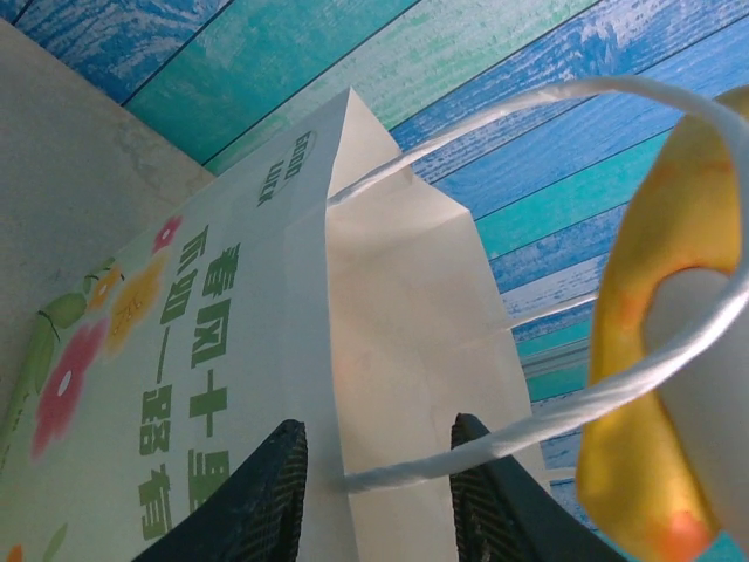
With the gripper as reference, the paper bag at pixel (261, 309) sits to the left.
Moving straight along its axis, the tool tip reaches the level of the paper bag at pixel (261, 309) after 47 mm.
